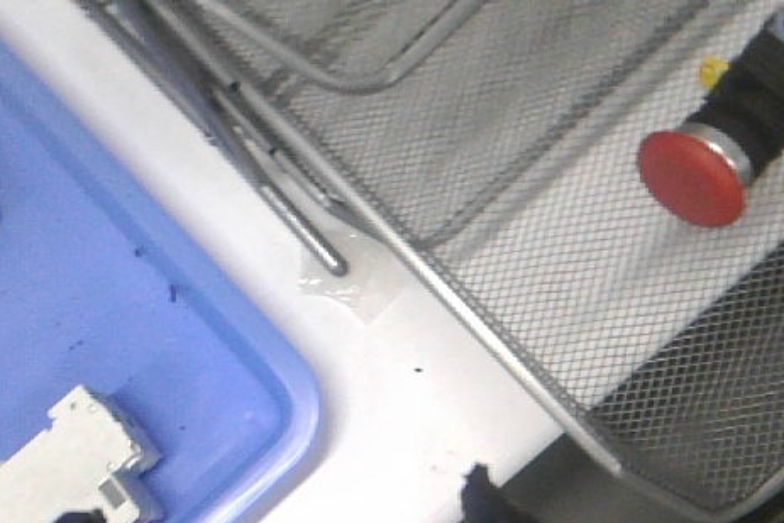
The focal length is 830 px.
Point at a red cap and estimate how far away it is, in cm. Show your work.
Position in the image: (686, 173)
Opposite edges: (649, 136), (734, 221)
Size in the image = sqrt((734 - 649)^2 + (221 - 136)^2) = 120 px
Actual size: about 3.8 cm
Distance from the camera = focal length * actual size / size in the image = 830 * 3.8 / 120 = 26.3 cm
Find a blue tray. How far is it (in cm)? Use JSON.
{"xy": [88, 291], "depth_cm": 42.6}
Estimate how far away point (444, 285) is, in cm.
26.4
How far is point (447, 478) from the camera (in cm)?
38.1
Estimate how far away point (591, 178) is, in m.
0.383
